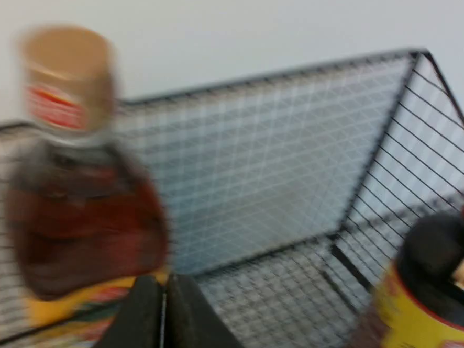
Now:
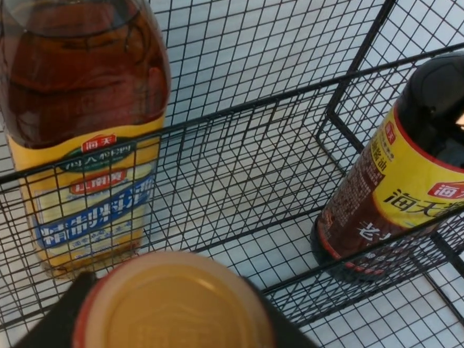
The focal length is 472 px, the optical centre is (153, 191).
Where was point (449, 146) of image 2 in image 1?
[449, 304]
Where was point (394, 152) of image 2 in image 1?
[396, 305]
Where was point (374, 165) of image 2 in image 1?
[379, 314]
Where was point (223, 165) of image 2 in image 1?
[230, 301]
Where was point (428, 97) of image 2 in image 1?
[422, 256]
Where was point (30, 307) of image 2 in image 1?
out of view
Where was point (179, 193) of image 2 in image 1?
hidden
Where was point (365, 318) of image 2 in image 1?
out of view
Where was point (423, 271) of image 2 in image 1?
out of view
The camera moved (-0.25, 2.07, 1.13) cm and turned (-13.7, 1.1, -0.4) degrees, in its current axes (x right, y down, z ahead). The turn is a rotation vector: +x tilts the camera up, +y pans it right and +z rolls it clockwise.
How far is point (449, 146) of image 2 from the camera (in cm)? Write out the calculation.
Match in image 1: (449, 304)
Lens distortion: small
With the camera's turn undone = (449, 304) rotated by (13.7, -1.1, 0.4) degrees = (428, 190)
Disparity in y = 190 - 146 = 44 px
Pixels from centre = 190 - 191 = -1 px
Depth = (focal length · move down - pixels from centre · move ahead) / disparity = (472 · 2.07 - (-1) · 1.13) / 44 = (977.04 - (-1.13)) / 44 = 978.17 / 44 = 22.2 cm
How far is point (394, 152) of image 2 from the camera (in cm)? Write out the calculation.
Match in image 1: (396, 305)
Lens distortion: small
With the camera's turn undone = (396, 305) rotated by (13.7, -1.1, 0.4) degrees = (378, 191)
Disparity in y = 191 - 152 = 39 px
Pixels from centre = 191 - 191 = 0 px
Depth = (focal length · move down - pixels from centre · move ahead) / disparity = (472 · 2.07 - 0 · 1.13) / 39 = (977.04 - 0) / 39 = 977.04 / 39 = 25.1 cm
